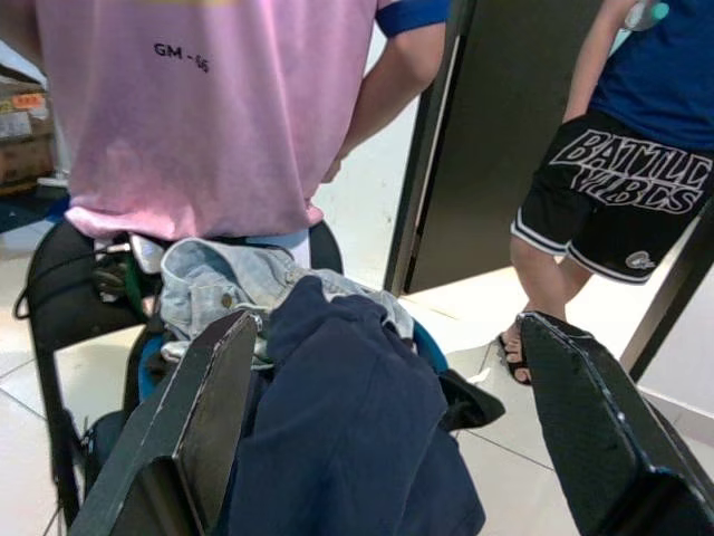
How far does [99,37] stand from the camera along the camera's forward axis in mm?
420

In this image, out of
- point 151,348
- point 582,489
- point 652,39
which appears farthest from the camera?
point 652,39

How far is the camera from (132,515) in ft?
0.20

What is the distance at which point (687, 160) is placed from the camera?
1.06 meters

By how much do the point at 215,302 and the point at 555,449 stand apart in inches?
18.14

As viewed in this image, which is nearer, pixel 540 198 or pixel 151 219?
pixel 151 219

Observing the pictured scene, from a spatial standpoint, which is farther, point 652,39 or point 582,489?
point 652,39

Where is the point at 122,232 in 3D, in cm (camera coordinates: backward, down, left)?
(-53.9, -3.9, 28.2)

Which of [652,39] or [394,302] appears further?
[652,39]

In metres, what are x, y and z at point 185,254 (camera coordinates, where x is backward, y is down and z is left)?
(-0.503, -0.013, 0.193)

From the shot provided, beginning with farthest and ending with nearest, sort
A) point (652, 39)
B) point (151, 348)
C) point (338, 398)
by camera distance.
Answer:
point (652, 39), point (151, 348), point (338, 398)

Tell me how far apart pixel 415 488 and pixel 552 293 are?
1.01 metres

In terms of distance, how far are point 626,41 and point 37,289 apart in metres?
1.28

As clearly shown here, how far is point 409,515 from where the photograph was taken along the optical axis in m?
0.32

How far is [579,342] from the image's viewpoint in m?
0.09

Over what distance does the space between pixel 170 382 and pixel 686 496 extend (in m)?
0.08

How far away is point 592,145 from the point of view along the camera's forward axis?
3.588 feet

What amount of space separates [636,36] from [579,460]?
4.217 ft

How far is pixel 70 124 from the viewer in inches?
19.61

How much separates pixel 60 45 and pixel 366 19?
30.0 cm

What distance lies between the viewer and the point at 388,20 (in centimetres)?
46.9

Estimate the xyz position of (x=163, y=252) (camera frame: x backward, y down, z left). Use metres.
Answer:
(-0.546, -0.016, 0.236)

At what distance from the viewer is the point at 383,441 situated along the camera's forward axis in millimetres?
265
